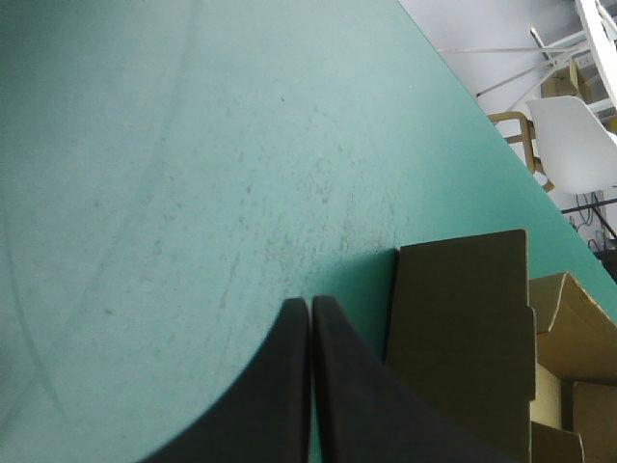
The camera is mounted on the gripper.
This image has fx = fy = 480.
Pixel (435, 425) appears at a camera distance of 6.6 cm.
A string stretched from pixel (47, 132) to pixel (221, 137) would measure 10.4 cm.
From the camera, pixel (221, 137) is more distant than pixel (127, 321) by 7.5 cm.
